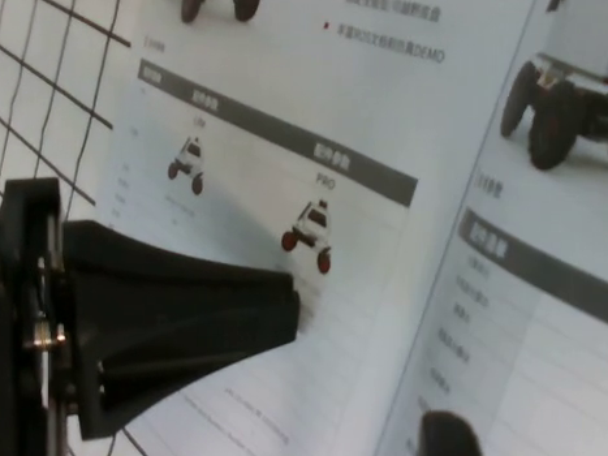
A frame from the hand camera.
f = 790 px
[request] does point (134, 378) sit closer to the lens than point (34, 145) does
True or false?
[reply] true
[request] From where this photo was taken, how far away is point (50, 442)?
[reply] about 20.1 cm
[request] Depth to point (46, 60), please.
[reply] about 44.1 cm
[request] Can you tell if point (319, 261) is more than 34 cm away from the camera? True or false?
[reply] false
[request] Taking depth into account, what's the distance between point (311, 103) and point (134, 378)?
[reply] about 10.8 cm
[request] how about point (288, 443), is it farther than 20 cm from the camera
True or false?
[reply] true
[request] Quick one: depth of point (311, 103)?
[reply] about 26.8 cm
